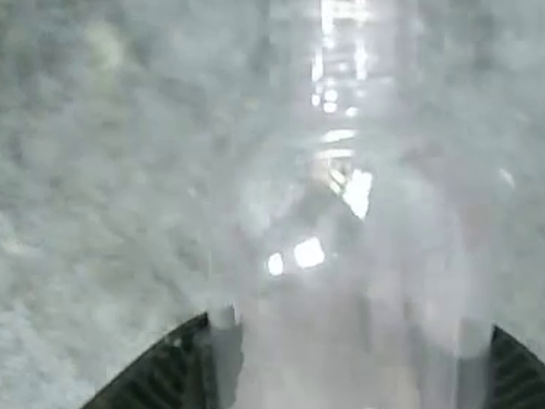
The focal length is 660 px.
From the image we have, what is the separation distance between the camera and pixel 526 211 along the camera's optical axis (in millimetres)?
128

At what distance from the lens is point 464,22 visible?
0.384 feet

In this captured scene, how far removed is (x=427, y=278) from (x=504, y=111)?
35mm

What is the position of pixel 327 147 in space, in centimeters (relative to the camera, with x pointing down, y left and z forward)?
(-1.0, -1.0, 11.8)

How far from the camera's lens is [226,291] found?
12.8 cm

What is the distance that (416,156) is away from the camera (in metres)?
0.118

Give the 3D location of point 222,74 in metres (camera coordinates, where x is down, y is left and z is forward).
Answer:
(-0.024, 0.009, 0.123)

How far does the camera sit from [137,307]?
0.142 meters

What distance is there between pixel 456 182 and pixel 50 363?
96 millimetres

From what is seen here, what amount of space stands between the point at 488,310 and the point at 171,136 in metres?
0.073

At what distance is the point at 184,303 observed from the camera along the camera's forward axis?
13.9 centimetres

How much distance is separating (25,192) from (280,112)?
0.179 feet

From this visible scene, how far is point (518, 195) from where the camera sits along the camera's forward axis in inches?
5.01

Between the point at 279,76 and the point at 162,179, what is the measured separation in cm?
3.2

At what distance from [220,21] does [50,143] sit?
4.1 centimetres

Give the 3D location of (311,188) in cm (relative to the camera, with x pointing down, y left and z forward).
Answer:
(-0.3, -0.7, 12.0)

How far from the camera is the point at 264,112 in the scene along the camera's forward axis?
121 mm

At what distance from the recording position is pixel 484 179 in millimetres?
124
